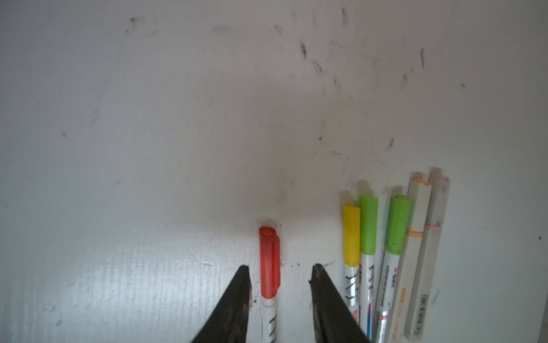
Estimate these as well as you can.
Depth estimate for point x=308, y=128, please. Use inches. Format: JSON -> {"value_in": 5.2}
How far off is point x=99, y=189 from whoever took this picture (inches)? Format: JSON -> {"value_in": 4.1}
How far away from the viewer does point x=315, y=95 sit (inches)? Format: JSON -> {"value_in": 5.1}
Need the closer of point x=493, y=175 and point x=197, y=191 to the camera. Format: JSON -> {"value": "point x=197, y=191"}
